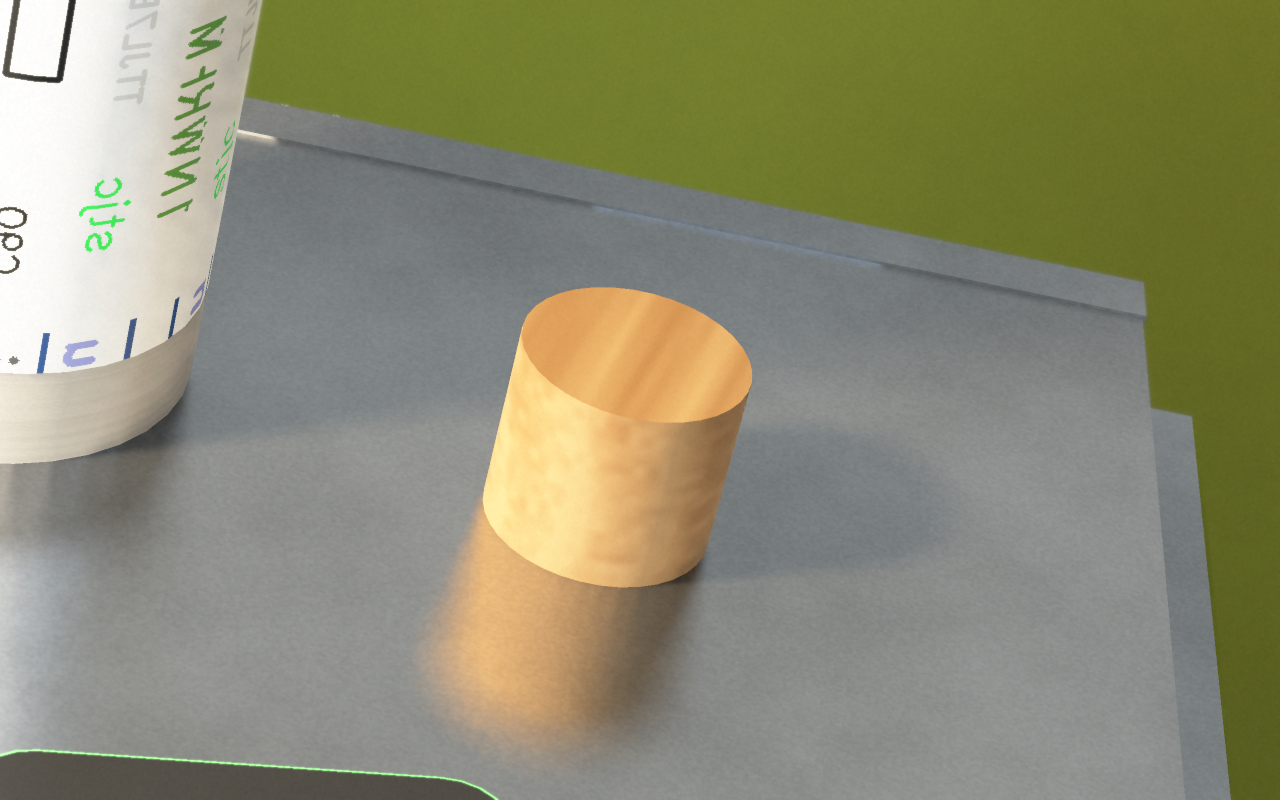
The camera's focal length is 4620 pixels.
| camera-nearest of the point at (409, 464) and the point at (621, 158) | The point at (409, 464). |
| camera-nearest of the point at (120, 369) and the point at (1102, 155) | The point at (120, 369). |
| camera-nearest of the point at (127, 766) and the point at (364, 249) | The point at (127, 766). |
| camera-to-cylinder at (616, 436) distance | 24.3 inches. |
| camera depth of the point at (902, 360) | 27.4 inches. |
